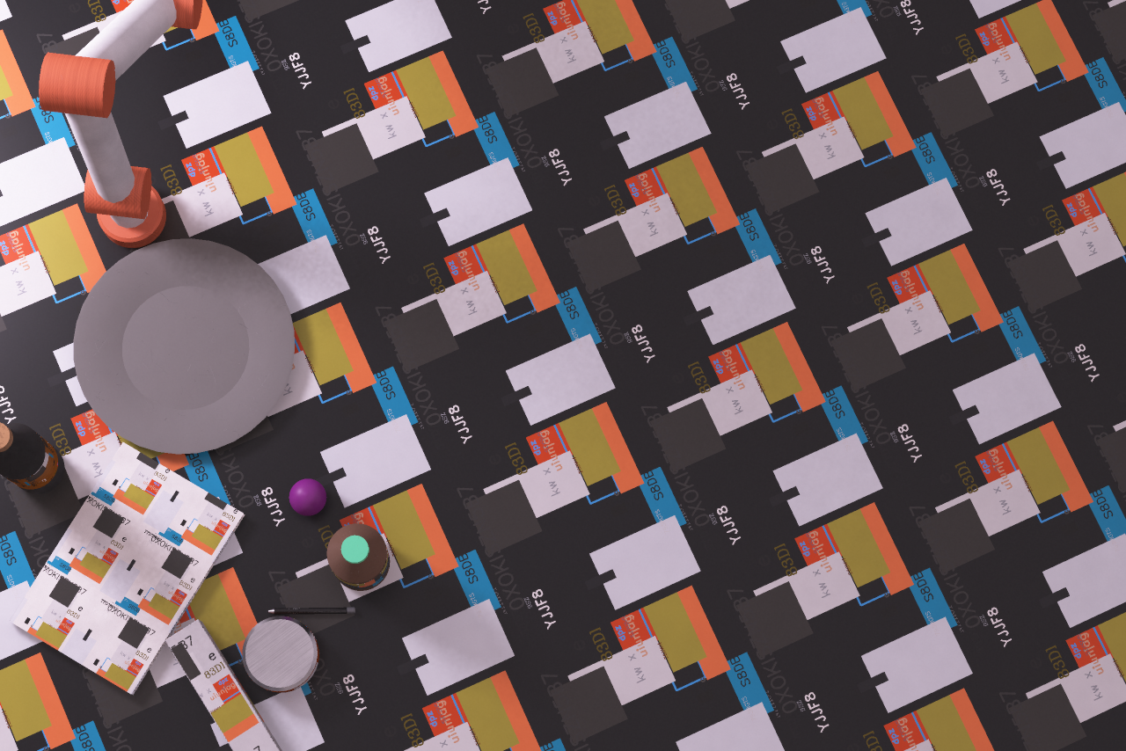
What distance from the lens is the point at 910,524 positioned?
8.381 ft

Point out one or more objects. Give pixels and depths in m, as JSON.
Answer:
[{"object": "plate", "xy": [184, 346], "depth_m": 2.558}, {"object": "pen", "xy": [312, 610], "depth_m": 2.501}]

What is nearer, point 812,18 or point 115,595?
point 115,595

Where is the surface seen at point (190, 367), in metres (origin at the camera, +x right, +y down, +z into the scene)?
(-0.436, -0.010, 2.553)

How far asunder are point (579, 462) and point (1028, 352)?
0.554 m

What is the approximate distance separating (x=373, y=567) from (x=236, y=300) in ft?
1.247

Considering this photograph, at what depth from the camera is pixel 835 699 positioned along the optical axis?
2512 mm

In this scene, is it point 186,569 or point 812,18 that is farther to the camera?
point 812,18

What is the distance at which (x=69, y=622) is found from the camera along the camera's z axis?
97.69 inches

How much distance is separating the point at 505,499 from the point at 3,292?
640mm

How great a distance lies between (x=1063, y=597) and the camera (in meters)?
2.545

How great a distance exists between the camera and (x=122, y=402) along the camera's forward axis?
8.318ft

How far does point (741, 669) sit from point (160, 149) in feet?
3.026

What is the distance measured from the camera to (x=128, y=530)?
8.215ft

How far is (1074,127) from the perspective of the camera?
2656 mm

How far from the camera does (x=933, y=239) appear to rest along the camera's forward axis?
262.2 cm

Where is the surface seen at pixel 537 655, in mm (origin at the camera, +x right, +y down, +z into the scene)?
(-29, 322, 2509)
